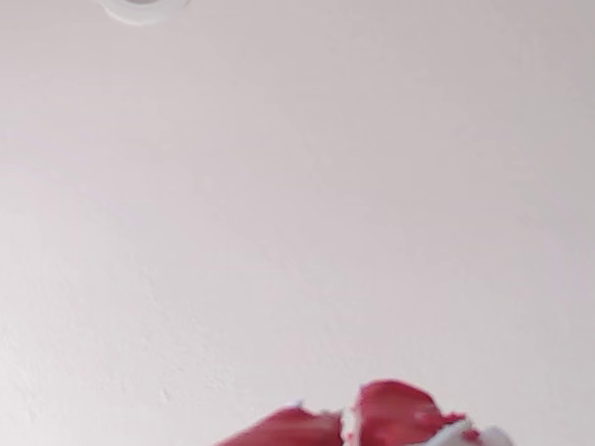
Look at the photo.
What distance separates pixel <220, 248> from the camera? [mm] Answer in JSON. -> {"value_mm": 474}
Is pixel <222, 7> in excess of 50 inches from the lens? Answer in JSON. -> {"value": false}
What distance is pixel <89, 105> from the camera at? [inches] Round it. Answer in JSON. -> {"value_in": 19}
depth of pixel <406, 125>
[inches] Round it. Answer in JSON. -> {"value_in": 19}
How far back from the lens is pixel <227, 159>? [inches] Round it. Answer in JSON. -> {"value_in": 19}
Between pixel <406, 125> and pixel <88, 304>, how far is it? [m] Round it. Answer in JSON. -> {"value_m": 0.15}
